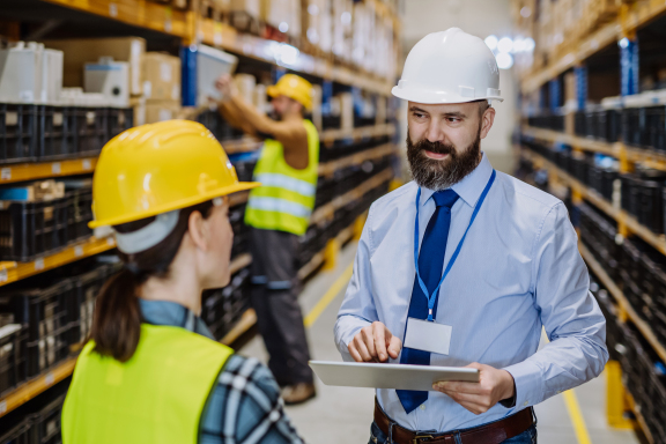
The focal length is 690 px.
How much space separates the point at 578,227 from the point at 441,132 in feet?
19.8

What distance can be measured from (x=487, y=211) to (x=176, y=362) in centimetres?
110

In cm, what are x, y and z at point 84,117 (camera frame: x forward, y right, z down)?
(329, -119, -50)

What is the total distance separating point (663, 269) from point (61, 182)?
3.10 meters

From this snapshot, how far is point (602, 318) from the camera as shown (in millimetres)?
1863

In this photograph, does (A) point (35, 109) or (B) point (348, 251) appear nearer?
(A) point (35, 109)

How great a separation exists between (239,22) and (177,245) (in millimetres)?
4385

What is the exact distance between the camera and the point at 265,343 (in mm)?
5081

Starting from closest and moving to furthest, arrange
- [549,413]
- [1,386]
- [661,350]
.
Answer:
[1,386] → [661,350] → [549,413]

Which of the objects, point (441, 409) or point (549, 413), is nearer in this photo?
point (441, 409)

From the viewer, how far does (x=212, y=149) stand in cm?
142

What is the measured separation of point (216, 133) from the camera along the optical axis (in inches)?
203

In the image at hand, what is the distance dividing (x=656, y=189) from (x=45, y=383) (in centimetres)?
317

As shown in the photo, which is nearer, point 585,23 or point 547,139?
point 585,23

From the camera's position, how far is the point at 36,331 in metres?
3.03

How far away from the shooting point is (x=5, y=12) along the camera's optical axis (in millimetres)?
3538

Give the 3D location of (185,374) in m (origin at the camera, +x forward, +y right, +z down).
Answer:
(1.15, -0.25, 0.25)

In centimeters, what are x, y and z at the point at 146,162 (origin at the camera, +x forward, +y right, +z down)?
(131, -36, -11)

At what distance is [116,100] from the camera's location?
369cm

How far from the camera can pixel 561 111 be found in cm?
834

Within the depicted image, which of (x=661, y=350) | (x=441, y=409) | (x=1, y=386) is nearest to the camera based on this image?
(x=441, y=409)

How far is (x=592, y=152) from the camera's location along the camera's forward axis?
24.4ft

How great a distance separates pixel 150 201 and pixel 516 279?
1.04 meters
